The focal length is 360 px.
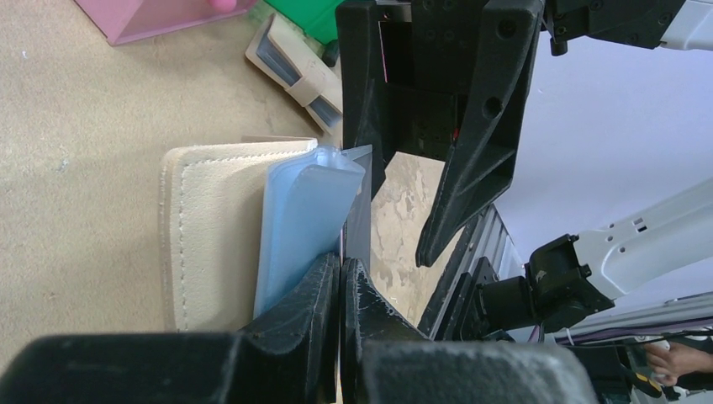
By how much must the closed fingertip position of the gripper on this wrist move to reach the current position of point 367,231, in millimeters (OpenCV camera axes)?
(11, -11, 29)

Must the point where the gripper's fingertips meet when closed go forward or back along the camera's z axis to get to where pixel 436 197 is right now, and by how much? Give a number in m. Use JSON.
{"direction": "forward", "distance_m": 0.030}

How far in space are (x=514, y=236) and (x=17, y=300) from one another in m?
0.750

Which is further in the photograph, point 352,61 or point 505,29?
point 352,61

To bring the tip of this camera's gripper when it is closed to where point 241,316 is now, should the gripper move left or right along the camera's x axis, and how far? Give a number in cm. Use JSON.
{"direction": "left", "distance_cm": 2.8}

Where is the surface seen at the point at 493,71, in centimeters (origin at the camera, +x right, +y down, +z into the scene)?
(5.8, -5.8, 15.8)

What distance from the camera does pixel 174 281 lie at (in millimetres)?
93

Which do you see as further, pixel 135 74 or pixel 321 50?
pixel 321 50

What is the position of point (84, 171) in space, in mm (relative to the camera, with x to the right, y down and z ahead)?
(-137, -16, 177)

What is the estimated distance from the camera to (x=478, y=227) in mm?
626

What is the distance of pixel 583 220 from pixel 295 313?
72.4 cm

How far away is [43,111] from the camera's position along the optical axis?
173mm

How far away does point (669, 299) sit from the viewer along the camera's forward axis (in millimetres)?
650

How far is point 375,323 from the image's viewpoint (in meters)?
0.079

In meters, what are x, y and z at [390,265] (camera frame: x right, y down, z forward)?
(0.030, 0.062, 0.366)

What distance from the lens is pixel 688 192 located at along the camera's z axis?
341 mm

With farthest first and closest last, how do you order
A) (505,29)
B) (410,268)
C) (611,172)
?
(611,172) → (410,268) → (505,29)

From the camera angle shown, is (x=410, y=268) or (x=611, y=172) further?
(x=611, y=172)

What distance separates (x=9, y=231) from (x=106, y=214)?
1.42 inches

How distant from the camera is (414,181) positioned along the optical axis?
488 millimetres

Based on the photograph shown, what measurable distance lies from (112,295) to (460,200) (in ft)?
0.572

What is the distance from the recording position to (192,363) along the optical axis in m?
0.031

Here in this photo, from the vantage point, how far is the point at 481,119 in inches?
6.56

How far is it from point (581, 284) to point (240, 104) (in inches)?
15.14

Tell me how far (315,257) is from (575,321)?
1.375 ft

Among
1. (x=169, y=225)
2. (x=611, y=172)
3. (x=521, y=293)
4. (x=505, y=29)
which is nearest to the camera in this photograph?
(x=169, y=225)

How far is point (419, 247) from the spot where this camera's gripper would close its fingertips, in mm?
50
